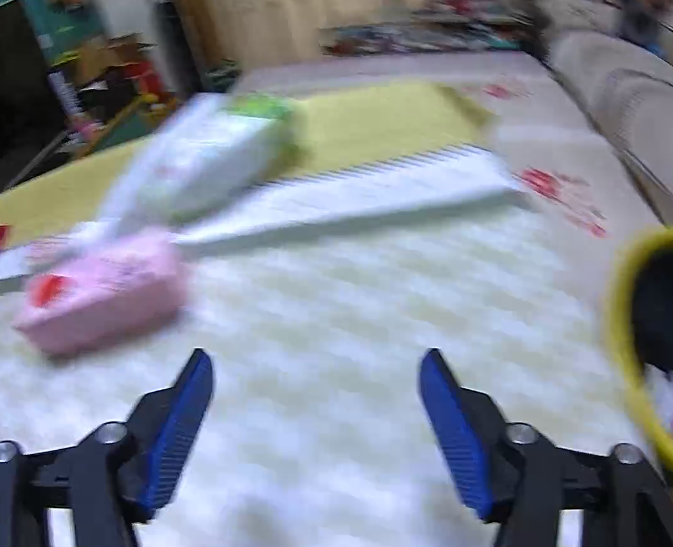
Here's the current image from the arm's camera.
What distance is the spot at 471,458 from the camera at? 2.7 inches
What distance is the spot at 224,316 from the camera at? 8.9 inches
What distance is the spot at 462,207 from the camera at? 10.1 inches
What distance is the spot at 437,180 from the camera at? 10.9 inches
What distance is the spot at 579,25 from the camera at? 50.8 inches
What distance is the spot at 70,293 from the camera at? 8.0 inches
